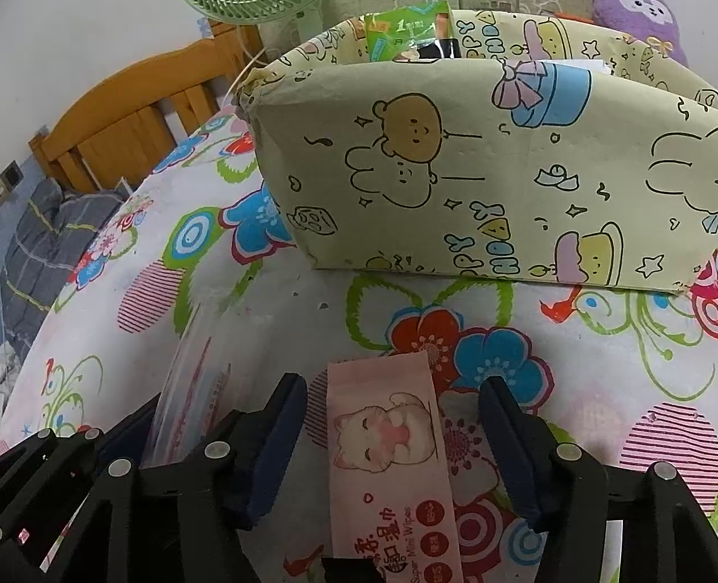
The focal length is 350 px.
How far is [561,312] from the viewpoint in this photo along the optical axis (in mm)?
130

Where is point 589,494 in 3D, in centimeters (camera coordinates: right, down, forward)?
(4.7, 4.3, 5.1)

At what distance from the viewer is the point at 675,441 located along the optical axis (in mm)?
83

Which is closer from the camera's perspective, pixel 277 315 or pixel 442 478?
pixel 442 478

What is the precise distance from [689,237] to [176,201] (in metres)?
0.338

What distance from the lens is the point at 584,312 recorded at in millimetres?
127

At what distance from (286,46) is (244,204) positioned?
44.9 cm

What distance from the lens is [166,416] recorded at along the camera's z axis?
0.372ft

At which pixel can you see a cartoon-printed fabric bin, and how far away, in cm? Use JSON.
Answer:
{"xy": [509, 179], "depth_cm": 10.0}

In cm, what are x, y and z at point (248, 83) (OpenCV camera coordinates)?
(-3.8, -6.8, 9.6)

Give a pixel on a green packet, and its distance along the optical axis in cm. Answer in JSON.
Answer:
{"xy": [407, 34], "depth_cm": 15.7}

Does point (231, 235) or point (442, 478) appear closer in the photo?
point (442, 478)

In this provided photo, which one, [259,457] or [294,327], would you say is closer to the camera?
[259,457]

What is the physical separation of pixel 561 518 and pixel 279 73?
0.163 m

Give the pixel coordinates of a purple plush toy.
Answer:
(640,14)

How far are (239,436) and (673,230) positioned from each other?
0.163 metres

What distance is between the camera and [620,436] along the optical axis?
0.305ft

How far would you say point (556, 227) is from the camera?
110 millimetres

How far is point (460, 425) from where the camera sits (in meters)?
0.114

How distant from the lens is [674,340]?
0.106 metres
